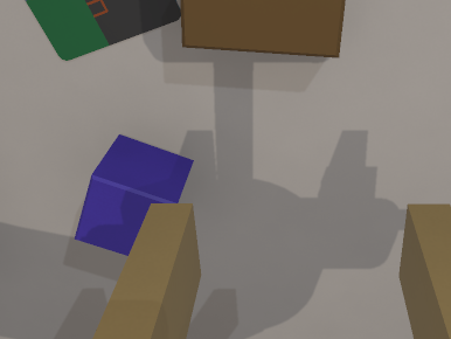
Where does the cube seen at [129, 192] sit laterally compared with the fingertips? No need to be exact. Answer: 6cm left
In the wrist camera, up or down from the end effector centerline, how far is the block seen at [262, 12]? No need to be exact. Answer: 4cm up
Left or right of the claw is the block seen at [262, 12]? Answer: left
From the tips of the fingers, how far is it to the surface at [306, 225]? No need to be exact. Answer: 11cm
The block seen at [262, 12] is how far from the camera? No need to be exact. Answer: 17cm
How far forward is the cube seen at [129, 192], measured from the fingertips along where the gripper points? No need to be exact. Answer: 5cm
